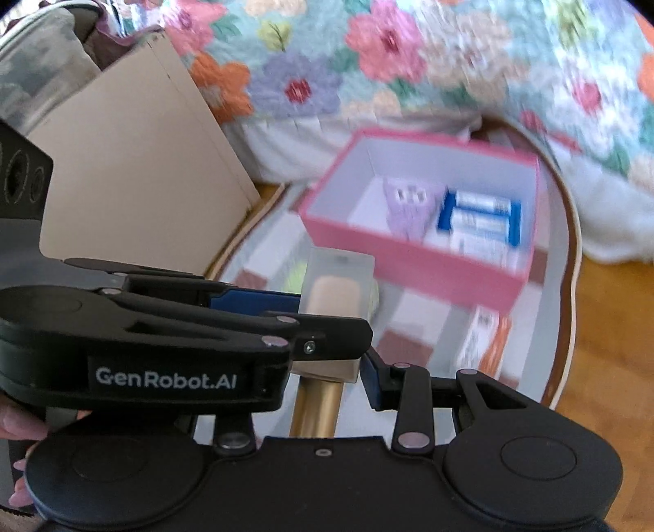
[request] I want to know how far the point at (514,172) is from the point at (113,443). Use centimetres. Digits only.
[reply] 47.5
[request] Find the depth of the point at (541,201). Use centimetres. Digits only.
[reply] 35.9
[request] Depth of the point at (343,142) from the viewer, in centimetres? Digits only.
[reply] 50.3
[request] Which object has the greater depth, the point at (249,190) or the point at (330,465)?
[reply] point at (249,190)
